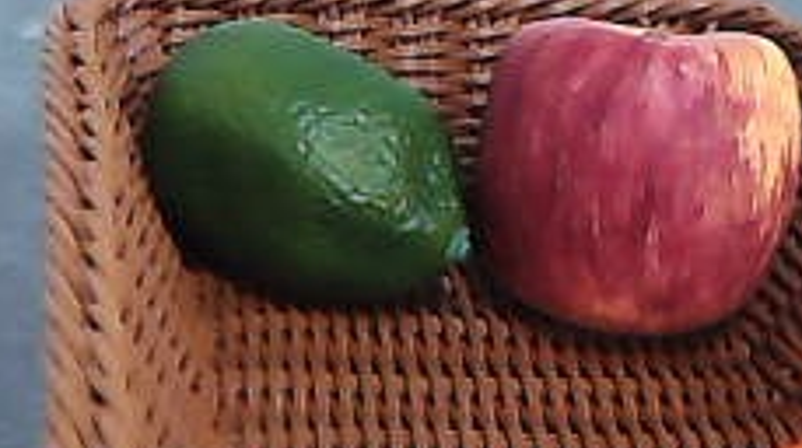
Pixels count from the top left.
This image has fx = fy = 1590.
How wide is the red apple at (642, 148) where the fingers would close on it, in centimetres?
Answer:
6.6 centimetres
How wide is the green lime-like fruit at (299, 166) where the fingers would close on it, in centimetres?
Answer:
8.0 centimetres
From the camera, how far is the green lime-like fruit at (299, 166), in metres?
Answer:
0.349 metres
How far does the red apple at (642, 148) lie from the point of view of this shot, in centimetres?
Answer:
33.3 centimetres
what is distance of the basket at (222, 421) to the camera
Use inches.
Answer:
13.2 inches
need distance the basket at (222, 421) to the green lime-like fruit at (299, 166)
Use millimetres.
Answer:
60 millimetres
